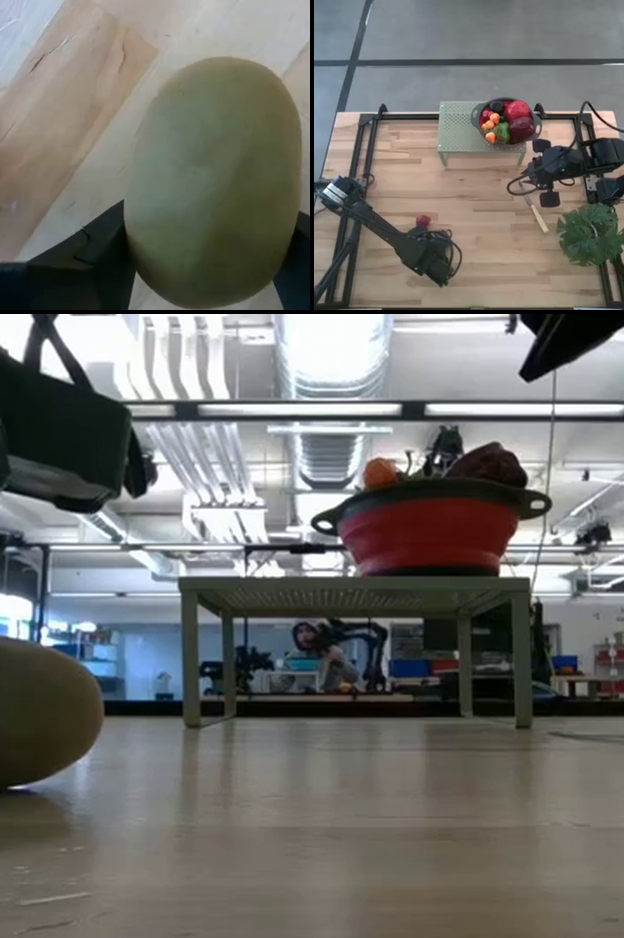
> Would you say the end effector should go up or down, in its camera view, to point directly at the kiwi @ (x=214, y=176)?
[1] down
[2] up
2
